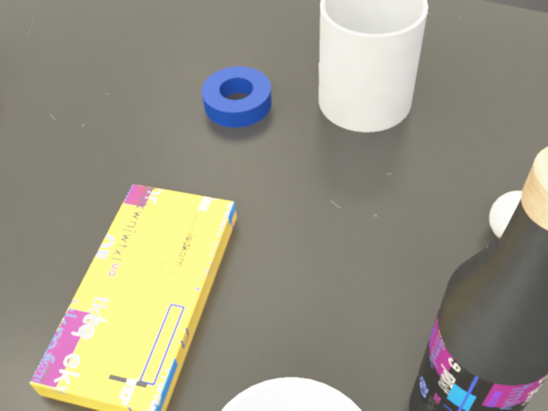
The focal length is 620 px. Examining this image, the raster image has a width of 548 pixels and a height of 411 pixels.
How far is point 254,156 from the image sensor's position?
548 millimetres

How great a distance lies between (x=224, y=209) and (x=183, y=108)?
0.152 m

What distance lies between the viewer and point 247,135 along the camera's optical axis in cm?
56.5

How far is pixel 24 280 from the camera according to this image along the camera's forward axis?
1.563 feet

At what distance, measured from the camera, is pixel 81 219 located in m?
0.511

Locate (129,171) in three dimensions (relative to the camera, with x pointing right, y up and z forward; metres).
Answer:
(-0.128, 0.030, 0.543)

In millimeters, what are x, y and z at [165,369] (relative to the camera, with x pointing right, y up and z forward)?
(-71, -107, 402)

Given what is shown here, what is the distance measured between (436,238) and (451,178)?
0.066 m

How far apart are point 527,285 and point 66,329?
0.304m

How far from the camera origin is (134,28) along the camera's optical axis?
676mm

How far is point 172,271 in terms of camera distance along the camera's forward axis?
449mm

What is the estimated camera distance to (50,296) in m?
0.466

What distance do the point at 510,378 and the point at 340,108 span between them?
0.318 meters

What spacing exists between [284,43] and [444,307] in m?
0.420

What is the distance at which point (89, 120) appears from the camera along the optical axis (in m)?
0.587

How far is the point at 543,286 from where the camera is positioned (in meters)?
0.248

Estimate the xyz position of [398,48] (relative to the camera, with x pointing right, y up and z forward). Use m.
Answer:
(0.099, 0.125, 0.493)
